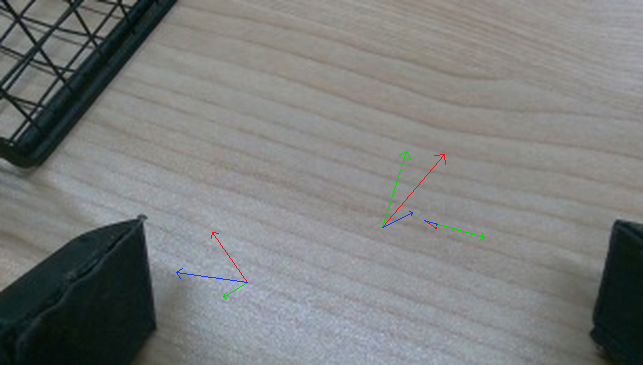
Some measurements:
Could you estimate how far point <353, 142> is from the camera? Its depth is about 4.6 inches.
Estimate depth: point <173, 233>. Depth: 4.1 inches.
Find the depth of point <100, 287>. Depth: 2.6 inches.
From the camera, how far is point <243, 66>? I'd say 5.1 inches.
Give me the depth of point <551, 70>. 5.0 inches from the camera.
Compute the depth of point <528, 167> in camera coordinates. 4.4 inches from the camera.
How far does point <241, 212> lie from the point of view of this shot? Roughly 4.2 inches.
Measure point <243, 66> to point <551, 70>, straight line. Roughly 3.3 inches in a straight line.
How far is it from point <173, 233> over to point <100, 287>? I get 1.5 inches.
